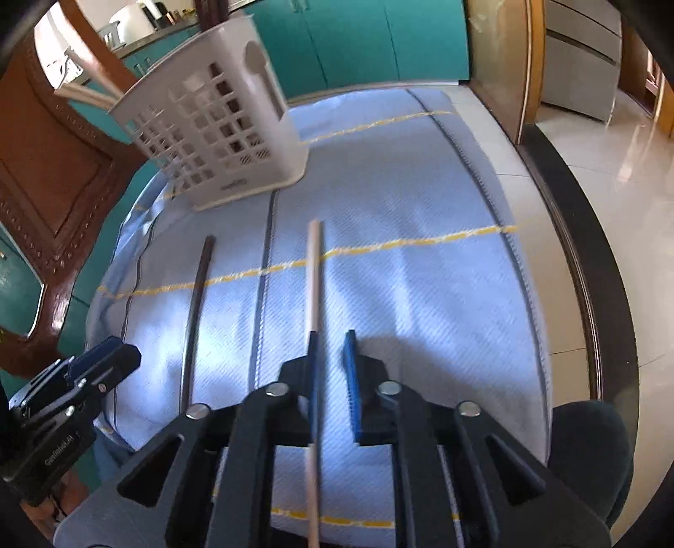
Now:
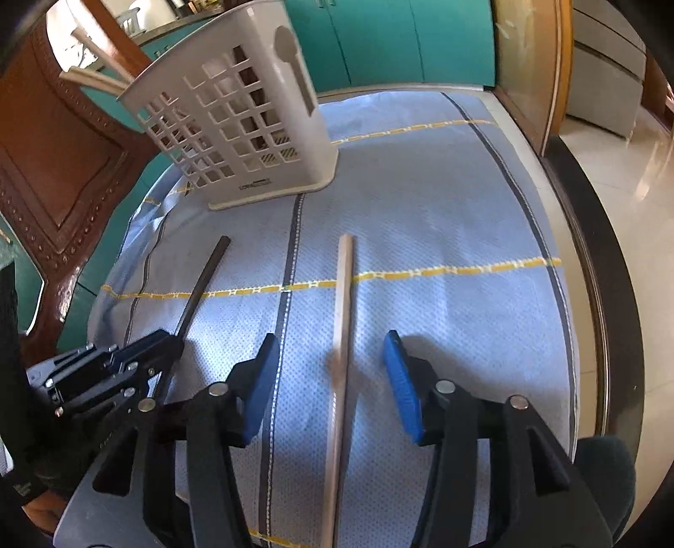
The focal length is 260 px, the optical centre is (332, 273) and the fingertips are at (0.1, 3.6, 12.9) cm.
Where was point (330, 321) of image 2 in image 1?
[303, 294]
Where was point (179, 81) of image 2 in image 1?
[163, 95]
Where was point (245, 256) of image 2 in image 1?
[228, 248]
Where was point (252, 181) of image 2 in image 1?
[232, 182]
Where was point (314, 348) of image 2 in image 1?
[290, 320]
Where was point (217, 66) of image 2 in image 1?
[196, 81]
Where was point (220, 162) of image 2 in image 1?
[202, 165]
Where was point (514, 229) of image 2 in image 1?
[468, 204]
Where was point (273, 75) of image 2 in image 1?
[244, 86]
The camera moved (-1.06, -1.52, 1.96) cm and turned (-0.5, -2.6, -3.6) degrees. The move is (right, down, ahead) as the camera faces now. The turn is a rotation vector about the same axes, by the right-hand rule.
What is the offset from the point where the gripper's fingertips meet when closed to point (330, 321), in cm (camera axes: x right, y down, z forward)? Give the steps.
Match in image 1: (303, 294)
Lens distortion: small
Without the rotation = (303, 294) rotated by (0.5, 2.6, 3.6) degrees = (314, 290)
Shift in y = 290 - 321 = -31 px
Pixels from centre = 290 - 273 = 17 px
Depth = (focal length * move down - pixels from centre * move ahead) / shift = (260 * (-1.52) - 17 * 1.96) / (-31) = (-395.2 - 33.32) / (-31) = -428.52 / (-31) = 13.8 cm
Right of the camera = (x - centre x) * depth / focal length = (330 - 332) * 13.8 / 260 = -0.1 cm
Down from the camera = (y - centre y) * depth / focal length = (321 - 273) * 13.8 / 260 = 2.5 cm
Offset = (right, down, depth) - fingertips = (-0.1, 2.5, 13.8) - (0.1, 3.6, 12.9) = (-0.2, -1.1, 0.9) cm
Between the fingers? maybe
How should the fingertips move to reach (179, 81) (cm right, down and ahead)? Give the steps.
Match in image 1: (163, 95)
Lens distortion: too large to triangulate
Depth: about 11.4 cm
Right of the camera: about -10.3 cm
Down from the camera: about -12.8 cm
Offset = (right, down, depth) - fingertips = (-10.3, -12.8, 11.4) - (0.1, 3.6, 12.9) = (-10.4, -16.4, -1.5) cm
Between the fingers? no
